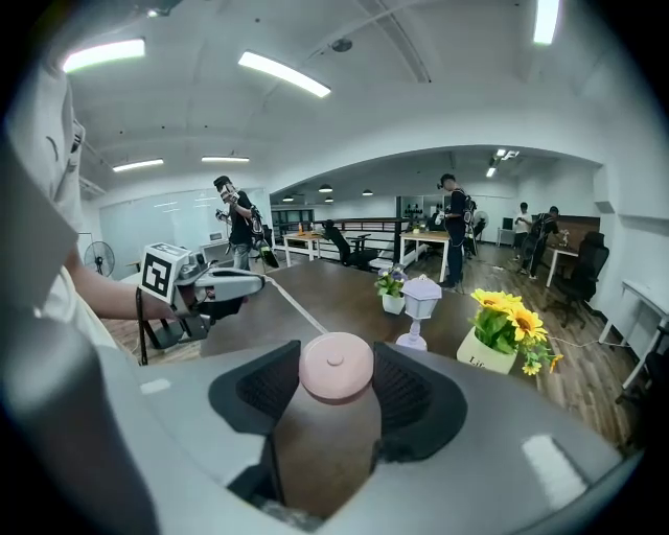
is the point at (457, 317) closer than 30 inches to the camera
Yes
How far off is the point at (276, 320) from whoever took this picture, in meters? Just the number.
0.479
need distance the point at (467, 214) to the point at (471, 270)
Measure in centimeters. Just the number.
172.9
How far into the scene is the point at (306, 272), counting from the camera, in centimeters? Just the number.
92.8
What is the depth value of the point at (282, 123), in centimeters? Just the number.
298.9
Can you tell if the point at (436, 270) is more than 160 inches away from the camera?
No
